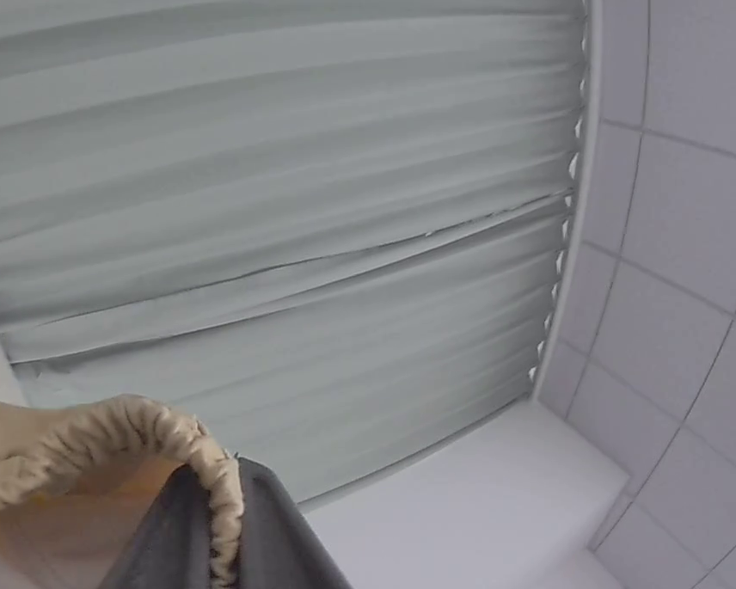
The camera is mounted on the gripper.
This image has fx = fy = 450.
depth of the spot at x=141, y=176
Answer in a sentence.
The spot at x=141, y=176 has a depth from the camera of 1.102 m.
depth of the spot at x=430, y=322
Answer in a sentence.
The spot at x=430, y=322 has a depth from the camera of 2.014 m.
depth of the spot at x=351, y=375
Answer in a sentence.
The spot at x=351, y=375 has a depth from the camera of 1.896 m.
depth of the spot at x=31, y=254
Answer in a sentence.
The spot at x=31, y=254 has a depth from the camera of 1.019 m.
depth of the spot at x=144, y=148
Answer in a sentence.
The spot at x=144, y=148 has a depth from the camera of 1.073 m.
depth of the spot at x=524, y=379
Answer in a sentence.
The spot at x=524, y=379 has a depth from the camera of 2.792 m.
